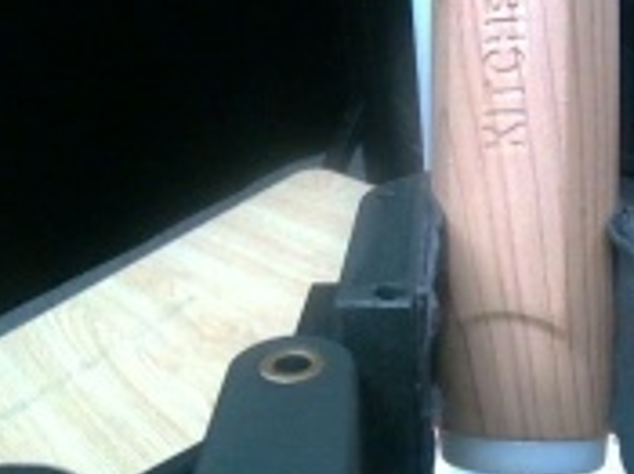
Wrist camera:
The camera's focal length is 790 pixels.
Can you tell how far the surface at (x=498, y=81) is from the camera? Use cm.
9
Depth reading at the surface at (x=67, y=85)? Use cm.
139
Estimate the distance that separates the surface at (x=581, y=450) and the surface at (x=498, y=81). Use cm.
4
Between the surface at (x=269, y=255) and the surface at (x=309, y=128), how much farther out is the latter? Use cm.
113
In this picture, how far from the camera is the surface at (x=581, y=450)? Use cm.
9
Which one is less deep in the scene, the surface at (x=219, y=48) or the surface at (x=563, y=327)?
surface at (x=563, y=327)
